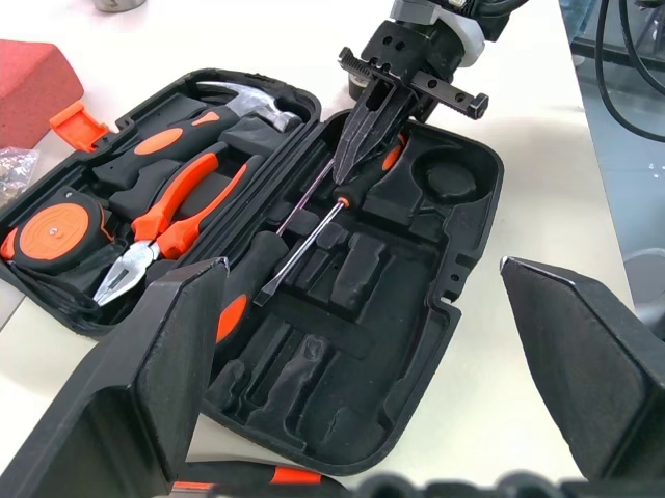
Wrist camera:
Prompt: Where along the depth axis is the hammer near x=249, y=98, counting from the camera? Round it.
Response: about 34 centimeters

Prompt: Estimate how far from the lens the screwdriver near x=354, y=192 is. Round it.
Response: about 29 centimeters

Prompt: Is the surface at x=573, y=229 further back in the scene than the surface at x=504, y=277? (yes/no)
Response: yes

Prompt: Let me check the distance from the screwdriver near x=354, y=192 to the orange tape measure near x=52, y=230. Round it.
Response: about 20 centimeters

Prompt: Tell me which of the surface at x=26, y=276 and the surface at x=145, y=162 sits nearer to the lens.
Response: the surface at x=26, y=276

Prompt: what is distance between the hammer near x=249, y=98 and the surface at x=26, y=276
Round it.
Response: about 21 centimeters

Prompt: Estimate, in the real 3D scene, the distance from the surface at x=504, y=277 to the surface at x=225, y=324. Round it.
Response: about 16 centimeters

